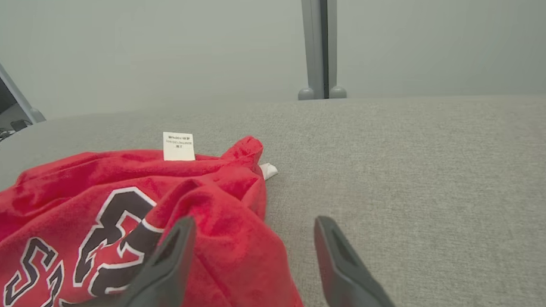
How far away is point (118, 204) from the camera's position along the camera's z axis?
0.576 feet

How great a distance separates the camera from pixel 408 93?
2.223 ft

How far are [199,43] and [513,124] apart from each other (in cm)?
62.7

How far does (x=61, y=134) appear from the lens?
446 millimetres

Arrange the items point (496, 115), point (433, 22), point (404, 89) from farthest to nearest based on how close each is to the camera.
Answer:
point (404, 89) > point (433, 22) > point (496, 115)

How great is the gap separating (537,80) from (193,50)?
71.1cm

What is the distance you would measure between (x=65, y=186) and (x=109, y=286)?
97 mm

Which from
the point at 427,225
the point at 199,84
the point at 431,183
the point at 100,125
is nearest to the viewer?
the point at 427,225

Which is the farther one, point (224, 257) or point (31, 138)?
point (31, 138)

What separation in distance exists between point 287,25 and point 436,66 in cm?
30.9

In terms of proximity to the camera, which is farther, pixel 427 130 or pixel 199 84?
pixel 199 84

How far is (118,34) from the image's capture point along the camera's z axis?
751 mm

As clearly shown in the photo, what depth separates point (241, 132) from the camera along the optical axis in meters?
0.34

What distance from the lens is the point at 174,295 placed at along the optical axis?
0.07m

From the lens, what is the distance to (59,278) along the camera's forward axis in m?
0.18

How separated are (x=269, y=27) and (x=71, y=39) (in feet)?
1.79

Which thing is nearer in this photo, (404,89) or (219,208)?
(219,208)

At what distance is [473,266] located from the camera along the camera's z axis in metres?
0.17

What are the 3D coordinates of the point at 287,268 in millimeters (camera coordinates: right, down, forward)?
(7, 53, 131)

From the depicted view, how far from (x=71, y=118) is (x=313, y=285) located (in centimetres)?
52.8

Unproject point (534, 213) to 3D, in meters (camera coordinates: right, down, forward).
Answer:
(0.174, 0.040, 0.200)

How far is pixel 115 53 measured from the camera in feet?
2.59

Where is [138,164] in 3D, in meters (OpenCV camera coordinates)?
(-0.101, 0.008, 0.214)
